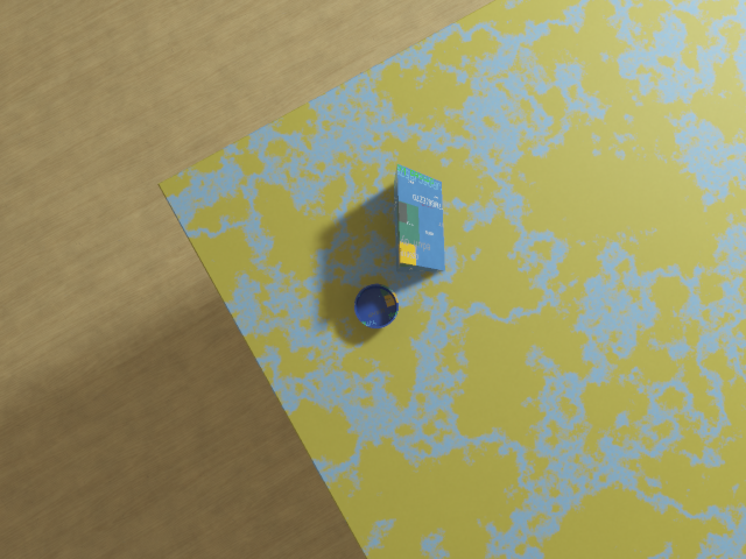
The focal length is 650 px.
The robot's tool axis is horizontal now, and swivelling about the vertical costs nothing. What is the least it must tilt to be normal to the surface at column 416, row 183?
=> ~36°
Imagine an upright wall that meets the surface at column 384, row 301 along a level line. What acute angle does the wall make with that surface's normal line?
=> ~1°
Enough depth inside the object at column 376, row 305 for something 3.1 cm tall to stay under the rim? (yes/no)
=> no
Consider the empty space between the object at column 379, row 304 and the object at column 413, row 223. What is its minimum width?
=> ~2.6 cm
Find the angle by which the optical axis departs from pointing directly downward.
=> ~7°
